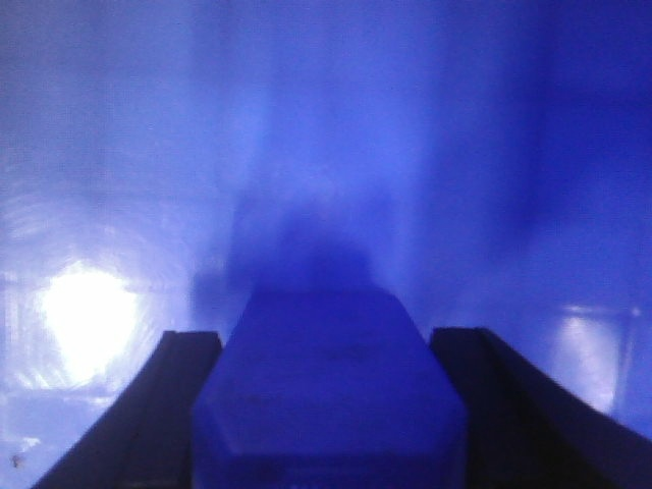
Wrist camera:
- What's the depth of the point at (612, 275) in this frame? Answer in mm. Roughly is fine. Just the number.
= 152
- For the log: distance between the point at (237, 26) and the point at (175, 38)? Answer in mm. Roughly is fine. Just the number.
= 18
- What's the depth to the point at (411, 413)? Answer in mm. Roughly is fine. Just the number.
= 77
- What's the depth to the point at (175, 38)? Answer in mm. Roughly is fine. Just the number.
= 143
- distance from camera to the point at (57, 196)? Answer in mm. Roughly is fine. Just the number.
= 146
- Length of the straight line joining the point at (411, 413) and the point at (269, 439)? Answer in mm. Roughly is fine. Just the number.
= 21
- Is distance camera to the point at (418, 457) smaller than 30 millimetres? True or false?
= false
